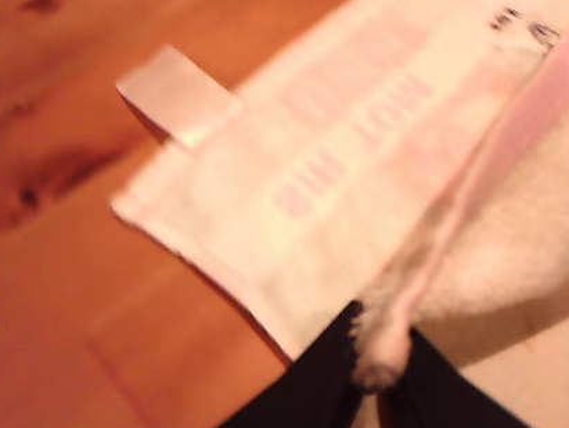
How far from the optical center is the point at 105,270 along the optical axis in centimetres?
23.0

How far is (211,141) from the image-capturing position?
0.821 feet

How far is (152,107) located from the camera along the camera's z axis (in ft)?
0.847

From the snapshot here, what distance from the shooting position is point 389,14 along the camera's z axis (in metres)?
0.277

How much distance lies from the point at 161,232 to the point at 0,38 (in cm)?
11.8

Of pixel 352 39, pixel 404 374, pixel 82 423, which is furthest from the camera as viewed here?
pixel 352 39

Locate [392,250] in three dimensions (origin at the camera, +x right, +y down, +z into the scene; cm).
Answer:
(4.0, 1.3, 22.8)

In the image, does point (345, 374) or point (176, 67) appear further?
point (176, 67)

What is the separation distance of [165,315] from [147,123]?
7.9cm

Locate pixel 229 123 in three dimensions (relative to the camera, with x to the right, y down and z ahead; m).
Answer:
(-0.022, -0.036, 0.254)

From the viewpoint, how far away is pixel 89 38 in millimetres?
276

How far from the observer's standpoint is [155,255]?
23.2 cm

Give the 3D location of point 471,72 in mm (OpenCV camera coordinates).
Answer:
(81, -61, 262)

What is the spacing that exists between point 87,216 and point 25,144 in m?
0.042

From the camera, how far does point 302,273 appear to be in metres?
0.226

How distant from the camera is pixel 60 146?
0.253m

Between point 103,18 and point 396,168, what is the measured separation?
0.474 ft

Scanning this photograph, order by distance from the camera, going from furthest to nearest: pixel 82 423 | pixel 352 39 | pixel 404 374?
pixel 352 39, pixel 82 423, pixel 404 374

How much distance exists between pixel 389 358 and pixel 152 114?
0.593 feet

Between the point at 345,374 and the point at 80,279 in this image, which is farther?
the point at 80,279

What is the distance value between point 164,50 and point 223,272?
10.5 centimetres

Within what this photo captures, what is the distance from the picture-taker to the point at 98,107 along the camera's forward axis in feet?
0.853
